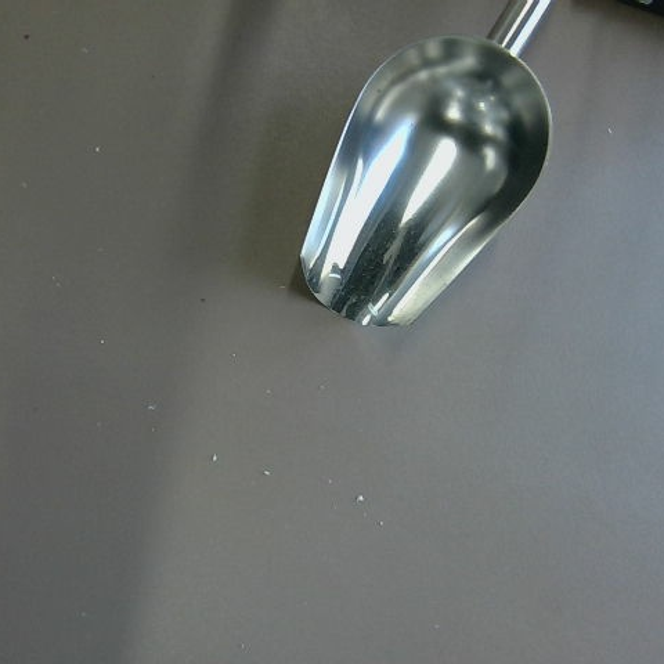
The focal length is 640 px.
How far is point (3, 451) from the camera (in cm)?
33.1
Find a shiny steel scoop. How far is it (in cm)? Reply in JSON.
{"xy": [441, 151], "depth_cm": 32.9}
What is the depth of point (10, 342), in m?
0.333
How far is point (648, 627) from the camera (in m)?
0.352
